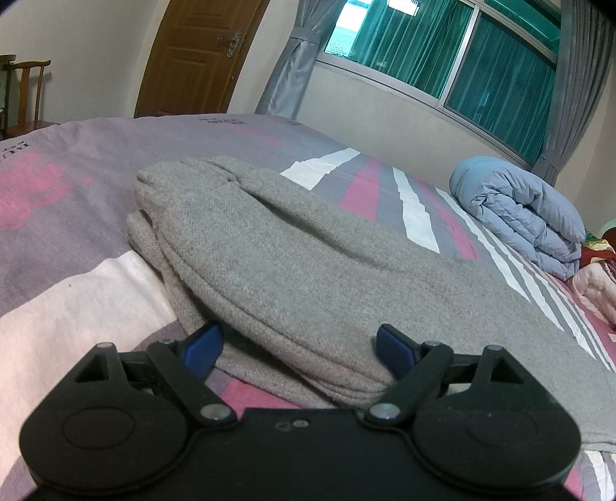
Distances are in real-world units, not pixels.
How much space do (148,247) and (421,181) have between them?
1.05m

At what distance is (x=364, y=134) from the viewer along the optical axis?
1481 millimetres

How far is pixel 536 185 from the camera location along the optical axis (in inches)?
25.59

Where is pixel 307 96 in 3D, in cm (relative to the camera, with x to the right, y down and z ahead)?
(0.7, -92.4, 144.5)

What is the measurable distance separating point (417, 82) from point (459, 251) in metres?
1.46

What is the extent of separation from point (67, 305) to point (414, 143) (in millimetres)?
1676

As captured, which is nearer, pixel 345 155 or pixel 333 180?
pixel 333 180

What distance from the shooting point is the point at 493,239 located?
2.023 feet

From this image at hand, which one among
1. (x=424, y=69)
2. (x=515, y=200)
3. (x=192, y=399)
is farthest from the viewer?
(x=424, y=69)

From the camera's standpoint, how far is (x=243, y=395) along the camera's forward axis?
0.11 meters

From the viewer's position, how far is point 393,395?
0.215 ft

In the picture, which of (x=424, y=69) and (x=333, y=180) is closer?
(x=333, y=180)

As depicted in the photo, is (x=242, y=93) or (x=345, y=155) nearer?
(x=345, y=155)

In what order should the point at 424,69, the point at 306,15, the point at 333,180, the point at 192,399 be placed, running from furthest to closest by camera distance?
the point at 424,69
the point at 306,15
the point at 333,180
the point at 192,399

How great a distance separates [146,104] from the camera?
158.4 centimetres

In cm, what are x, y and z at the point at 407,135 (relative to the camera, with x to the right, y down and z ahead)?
(58.0, -69.3, 143.7)

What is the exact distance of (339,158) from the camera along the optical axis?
714 mm

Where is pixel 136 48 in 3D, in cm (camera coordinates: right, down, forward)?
(-119.3, -147.4, 132.4)

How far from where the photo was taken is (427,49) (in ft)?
4.08

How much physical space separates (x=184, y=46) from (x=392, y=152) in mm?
1526

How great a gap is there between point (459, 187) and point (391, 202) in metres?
0.63

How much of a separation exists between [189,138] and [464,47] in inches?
69.15

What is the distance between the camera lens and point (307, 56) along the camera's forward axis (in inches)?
49.12
